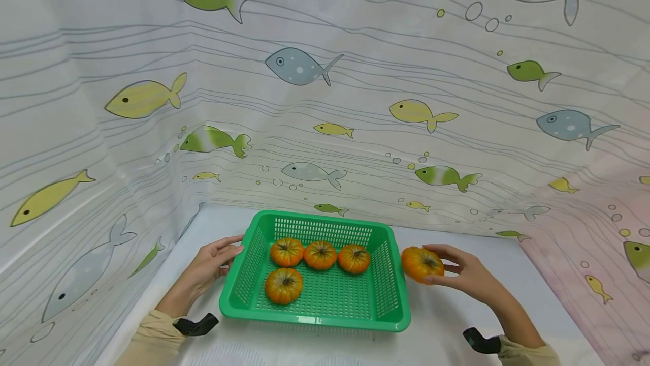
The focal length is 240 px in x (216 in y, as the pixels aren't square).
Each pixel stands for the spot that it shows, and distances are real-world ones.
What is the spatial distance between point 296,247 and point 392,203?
30.0cm

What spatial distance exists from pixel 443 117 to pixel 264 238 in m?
0.52

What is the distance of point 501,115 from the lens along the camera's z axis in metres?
0.51

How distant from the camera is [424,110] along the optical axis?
20.13 inches

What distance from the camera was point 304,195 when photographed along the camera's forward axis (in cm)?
67.5

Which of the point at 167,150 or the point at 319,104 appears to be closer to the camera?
the point at 167,150

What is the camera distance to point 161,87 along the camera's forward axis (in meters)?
0.35

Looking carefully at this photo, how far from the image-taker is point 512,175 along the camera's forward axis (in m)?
0.59

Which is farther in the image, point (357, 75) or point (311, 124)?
point (311, 124)

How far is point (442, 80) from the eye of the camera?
0.47 m

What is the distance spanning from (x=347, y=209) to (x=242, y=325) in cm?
39.5

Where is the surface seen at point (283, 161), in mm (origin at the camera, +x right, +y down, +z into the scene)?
(-116, -62, 600)

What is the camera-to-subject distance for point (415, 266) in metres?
0.46

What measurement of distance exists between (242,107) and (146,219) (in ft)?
0.99

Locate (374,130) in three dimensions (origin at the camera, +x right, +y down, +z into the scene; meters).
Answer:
(0.101, -0.133, 0.540)

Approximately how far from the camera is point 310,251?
22.69 inches

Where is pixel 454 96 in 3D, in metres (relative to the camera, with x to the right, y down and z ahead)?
(0.258, -0.199, 0.491)

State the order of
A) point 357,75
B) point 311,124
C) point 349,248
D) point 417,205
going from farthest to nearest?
point 417,205
point 349,248
point 311,124
point 357,75

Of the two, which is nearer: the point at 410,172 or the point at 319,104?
the point at 319,104

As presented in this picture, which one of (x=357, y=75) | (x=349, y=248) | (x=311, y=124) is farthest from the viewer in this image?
(x=349, y=248)

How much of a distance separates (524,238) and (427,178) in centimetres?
45.6

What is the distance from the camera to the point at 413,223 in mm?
740

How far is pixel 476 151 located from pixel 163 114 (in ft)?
2.10
